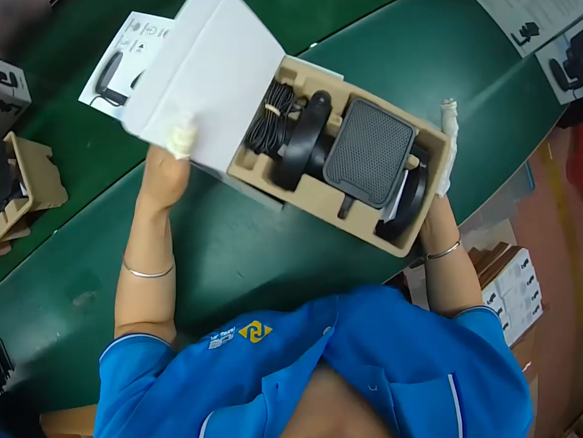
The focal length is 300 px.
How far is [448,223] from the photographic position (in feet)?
1.183

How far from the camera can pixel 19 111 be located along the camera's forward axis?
0.402 metres

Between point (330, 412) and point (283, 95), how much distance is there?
1.006 ft

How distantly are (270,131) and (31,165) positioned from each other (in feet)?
1.275

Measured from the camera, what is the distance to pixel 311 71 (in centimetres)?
30.0

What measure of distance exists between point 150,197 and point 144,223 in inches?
1.36

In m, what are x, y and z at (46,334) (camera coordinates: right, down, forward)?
(-0.486, 0.261, 0.443)

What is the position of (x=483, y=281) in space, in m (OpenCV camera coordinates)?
(0.713, 0.232, 0.922)

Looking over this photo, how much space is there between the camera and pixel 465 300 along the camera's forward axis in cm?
37.3

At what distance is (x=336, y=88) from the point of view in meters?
0.307

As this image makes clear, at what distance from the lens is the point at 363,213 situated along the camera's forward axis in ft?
1.029

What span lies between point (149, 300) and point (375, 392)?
0.278 metres

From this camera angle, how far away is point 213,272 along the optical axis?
42.8cm

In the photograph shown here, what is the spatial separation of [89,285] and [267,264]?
322mm

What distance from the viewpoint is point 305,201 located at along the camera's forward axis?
0.316 meters

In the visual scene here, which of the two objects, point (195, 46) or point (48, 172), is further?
point (48, 172)

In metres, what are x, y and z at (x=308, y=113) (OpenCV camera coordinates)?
(0.022, -0.115, 0.325)

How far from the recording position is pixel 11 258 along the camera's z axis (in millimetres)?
435

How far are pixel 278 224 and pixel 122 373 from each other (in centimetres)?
27.2
